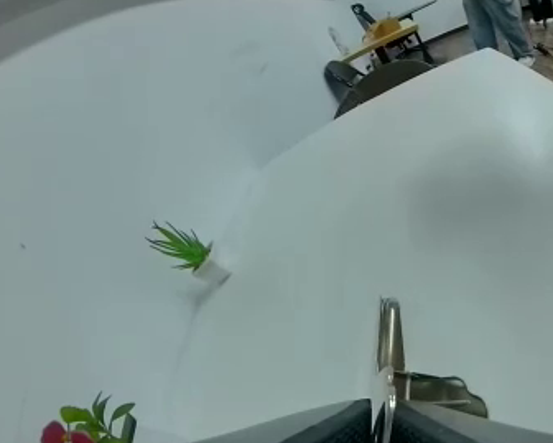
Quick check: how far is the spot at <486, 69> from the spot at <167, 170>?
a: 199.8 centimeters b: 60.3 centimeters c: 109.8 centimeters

b

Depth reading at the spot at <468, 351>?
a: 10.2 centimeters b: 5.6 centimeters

a

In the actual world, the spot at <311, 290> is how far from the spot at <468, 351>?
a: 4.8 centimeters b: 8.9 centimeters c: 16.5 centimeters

c

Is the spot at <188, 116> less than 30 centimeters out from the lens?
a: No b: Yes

a

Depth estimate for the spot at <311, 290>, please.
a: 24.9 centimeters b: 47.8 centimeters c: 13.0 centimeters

a

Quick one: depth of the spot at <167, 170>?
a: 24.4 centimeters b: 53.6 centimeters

b

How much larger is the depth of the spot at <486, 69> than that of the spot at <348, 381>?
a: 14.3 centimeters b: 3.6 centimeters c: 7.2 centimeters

a

